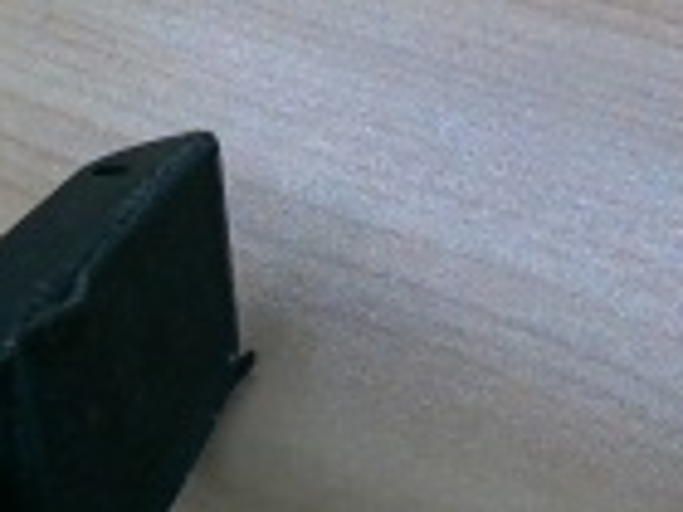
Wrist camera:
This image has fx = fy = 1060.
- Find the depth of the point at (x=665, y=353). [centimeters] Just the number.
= 9.9
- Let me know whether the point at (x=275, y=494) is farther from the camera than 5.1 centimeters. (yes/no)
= yes
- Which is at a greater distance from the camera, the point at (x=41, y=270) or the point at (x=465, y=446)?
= point at (x=465, y=446)
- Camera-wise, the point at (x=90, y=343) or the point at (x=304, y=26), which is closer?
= point at (x=90, y=343)
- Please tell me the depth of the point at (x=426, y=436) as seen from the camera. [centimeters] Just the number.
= 10.0
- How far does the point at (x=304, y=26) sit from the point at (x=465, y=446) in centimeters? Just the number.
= 5.1
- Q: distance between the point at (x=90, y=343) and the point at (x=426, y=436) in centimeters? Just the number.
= 3.9
